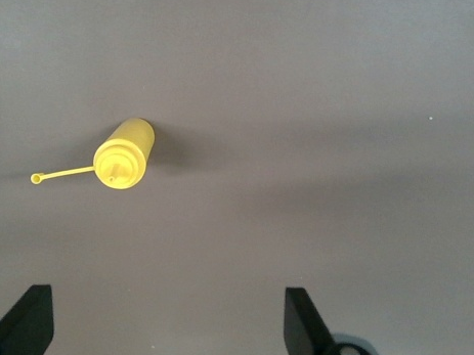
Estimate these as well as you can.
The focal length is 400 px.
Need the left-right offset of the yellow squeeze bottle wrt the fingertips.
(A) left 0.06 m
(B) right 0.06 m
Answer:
A
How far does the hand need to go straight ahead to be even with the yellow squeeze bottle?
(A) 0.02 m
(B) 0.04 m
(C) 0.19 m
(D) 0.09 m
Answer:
C
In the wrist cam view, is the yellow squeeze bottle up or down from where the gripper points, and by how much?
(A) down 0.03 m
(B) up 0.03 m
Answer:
B
